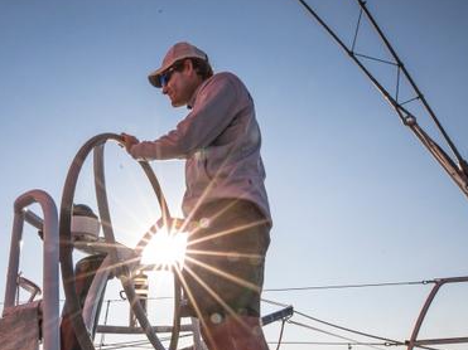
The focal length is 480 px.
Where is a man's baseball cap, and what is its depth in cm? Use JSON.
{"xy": [175, 58], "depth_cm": 207.2}
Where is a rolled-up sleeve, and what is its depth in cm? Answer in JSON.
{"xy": [196, 124], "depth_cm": 173.2}
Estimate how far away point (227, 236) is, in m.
1.77
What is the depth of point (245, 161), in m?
1.89
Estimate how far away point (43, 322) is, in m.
1.26
